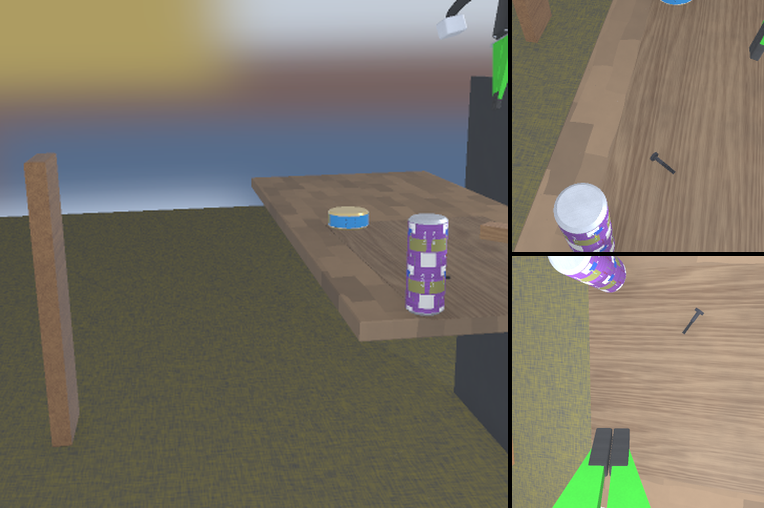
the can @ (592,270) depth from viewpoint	25.8 centimeters
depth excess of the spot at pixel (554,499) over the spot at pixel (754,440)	113.5 centimeters
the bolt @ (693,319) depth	34.0 centimeters
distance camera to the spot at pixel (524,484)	153.8 centimeters
